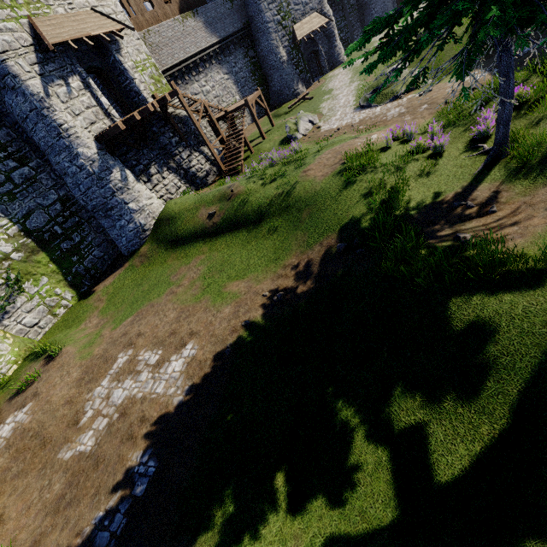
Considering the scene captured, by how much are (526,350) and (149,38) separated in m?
28.5

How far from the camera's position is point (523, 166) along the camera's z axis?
702cm

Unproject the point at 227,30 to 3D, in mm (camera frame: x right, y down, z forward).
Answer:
(-4386, -23324, 26234)

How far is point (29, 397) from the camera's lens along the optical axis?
9812 millimetres

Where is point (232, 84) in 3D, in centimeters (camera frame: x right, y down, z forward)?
(-419, -1913, 2764)

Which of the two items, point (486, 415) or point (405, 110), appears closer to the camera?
point (486, 415)

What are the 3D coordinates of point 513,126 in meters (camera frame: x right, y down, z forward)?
(7.39, -4.54, 8.43)

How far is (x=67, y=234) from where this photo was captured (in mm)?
15508

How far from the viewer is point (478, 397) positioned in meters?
4.28

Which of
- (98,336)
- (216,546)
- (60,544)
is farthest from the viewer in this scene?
(98,336)

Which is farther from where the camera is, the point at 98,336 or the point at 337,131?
the point at 337,131

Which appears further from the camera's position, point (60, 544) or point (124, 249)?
point (124, 249)

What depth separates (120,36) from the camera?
1560 centimetres

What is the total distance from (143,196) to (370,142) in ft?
41.1

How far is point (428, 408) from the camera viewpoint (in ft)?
15.2

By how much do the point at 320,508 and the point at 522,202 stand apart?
7.64 meters

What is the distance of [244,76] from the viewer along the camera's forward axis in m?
28.9

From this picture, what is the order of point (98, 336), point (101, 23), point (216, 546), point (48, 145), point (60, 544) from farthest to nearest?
point (101, 23) > point (48, 145) > point (98, 336) > point (60, 544) > point (216, 546)

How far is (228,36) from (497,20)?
98.2 ft

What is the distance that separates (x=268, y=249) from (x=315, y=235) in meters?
2.34

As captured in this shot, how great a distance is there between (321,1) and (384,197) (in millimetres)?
36035

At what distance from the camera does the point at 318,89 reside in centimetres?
2927

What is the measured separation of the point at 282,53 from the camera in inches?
1153
